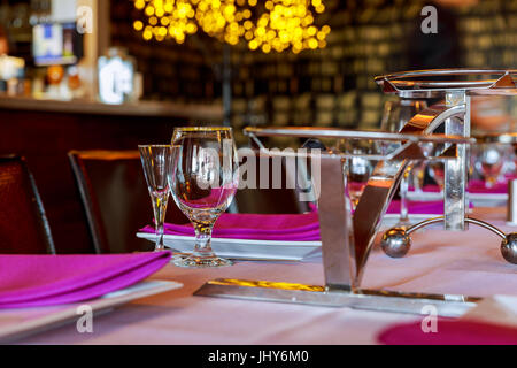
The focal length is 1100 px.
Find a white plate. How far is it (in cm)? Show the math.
Location: (245, 248)
Edges: (137, 235), (318, 251)
Size in pixels = √((318 − 137)² + (251 − 235)²) = 182 px
Real size ≈ 23.5 cm
Depth = focal length × real size ÷ size in pixels = 1100 × 23.5 ÷ 182 = 142.0 cm
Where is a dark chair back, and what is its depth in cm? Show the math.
Location: (116, 199)
Edges: (92, 151), (141, 250)
Size in pixels = √((141 − 92)² + (250 − 151)²) = 110 px
Real size ≈ 19.2 cm
Depth = focal length × real size ÷ size in pixels = 1100 × 19.2 ÷ 110 = 192.0 cm
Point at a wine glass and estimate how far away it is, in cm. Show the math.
Location: (203, 185)
Edges: (201, 267), (206, 128)
Size in pixels = √((206 − 201)² + (267 − 128)²) = 139 px
Real size ≈ 16.8 cm
Depth = focal length × real size ÷ size in pixels = 1100 × 16.8 ÷ 139 = 132.9 cm
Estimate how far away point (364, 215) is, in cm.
120.2
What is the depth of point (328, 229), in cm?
115.5
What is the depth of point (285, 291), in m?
1.174
